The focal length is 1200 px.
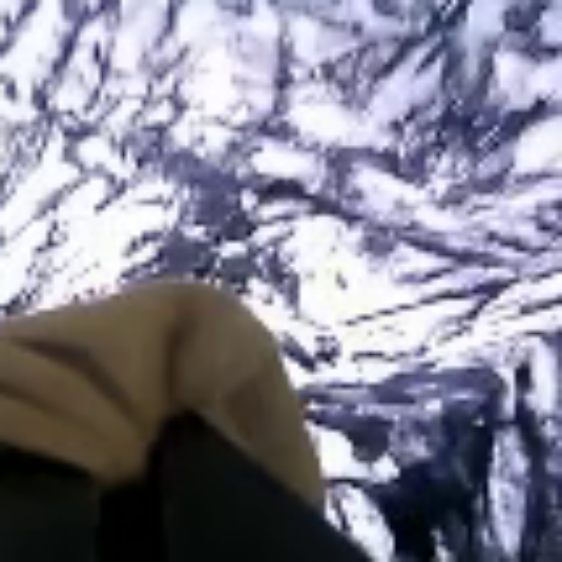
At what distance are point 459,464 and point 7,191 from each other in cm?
25.3

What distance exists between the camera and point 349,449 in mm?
566

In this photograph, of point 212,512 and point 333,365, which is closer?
point 212,512

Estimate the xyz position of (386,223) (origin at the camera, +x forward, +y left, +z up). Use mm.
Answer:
(606, -51, 28)

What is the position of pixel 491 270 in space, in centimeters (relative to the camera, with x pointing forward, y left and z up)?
(60.4, -10.0, 0.5)

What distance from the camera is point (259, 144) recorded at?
61.4 cm

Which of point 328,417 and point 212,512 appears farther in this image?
point 328,417

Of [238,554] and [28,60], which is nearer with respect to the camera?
[238,554]

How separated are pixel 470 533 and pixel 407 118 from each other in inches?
8.19

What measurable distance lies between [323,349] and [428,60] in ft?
0.552

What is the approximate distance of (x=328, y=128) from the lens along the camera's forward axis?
24.43 inches

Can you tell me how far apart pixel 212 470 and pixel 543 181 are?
20.12 inches

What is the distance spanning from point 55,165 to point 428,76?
0.198m

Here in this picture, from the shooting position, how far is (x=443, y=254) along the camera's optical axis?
604mm

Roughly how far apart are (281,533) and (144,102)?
1.698 feet

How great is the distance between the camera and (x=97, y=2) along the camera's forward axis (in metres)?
0.631

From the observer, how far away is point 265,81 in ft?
2.057

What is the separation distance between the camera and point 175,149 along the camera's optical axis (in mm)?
610

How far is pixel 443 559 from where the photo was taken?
1.815ft

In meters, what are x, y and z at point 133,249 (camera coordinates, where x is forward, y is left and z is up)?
(0.590, 0.072, 0.015)

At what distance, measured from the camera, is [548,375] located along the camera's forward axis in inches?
23.19
